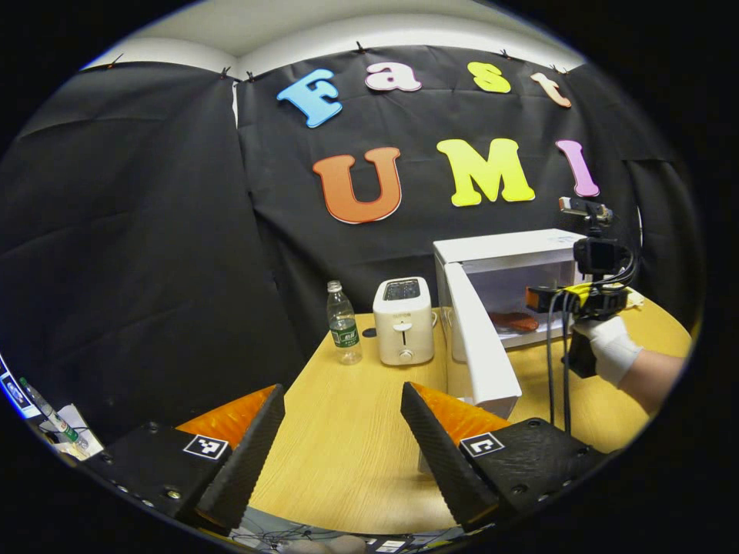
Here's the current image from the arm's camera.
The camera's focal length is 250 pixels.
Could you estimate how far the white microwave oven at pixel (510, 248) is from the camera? 44.3 cm
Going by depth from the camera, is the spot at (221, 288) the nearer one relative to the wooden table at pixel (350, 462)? no
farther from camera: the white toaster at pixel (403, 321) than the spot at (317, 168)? no
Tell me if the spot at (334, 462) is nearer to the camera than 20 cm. no
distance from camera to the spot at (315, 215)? 80.3 cm
